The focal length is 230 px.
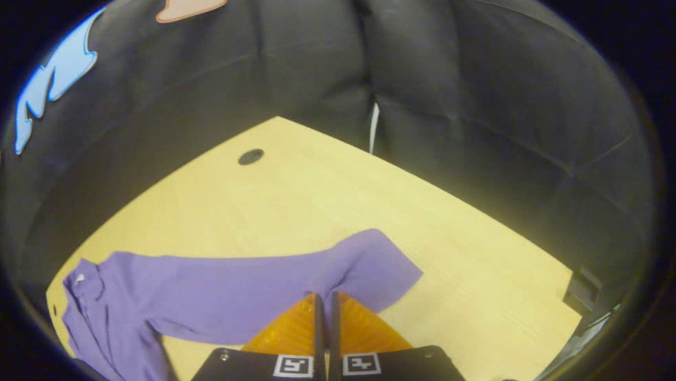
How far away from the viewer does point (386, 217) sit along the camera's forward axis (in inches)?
10.11

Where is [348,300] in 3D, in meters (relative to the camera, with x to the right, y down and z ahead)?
(0.008, 0.080, 0.127)

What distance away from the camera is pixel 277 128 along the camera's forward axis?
1.580 feet

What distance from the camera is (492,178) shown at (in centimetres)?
45.4

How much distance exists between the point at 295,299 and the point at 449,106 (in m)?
0.51

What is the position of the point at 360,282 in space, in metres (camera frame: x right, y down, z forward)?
(0.019, 0.087, 0.171)

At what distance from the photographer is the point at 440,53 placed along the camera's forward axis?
355mm

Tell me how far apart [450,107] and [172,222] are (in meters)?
0.62

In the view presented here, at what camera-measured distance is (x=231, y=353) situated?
5.7cm

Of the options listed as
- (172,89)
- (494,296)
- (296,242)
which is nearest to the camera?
(494,296)

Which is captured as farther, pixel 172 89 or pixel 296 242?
pixel 172 89

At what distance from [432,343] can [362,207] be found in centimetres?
19.5

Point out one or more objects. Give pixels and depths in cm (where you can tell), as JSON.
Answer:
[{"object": "purple long-sleeved garment", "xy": [111, 321]}, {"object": "light wooden table", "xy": [269, 204], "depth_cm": 29.5}, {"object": "white cable", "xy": [372, 133]}]

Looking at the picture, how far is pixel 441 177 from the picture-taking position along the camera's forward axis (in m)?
0.56

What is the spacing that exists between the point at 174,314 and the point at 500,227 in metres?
0.40

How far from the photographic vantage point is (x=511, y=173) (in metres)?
0.41

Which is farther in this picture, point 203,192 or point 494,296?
point 203,192

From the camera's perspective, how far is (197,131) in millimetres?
451
